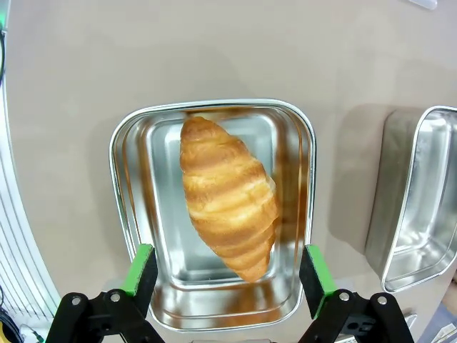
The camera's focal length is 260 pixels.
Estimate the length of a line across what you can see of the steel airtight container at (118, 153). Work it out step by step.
True size ≈ 12.9 cm
Edge pixels: (120, 221), (312, 215)
Size in pixels = √((312 − 120)² + (221 − 215)²) = 192 px
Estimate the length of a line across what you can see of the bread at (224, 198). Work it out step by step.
True size ≈ 6.3 cm
Edge pixels: (187, 205), (275, 190)
Size in pixels = √((275 − 187)² + (205 − 190)²) = 89 px
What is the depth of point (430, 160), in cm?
22.7
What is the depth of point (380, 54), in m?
0.191
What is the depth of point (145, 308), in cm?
10.4
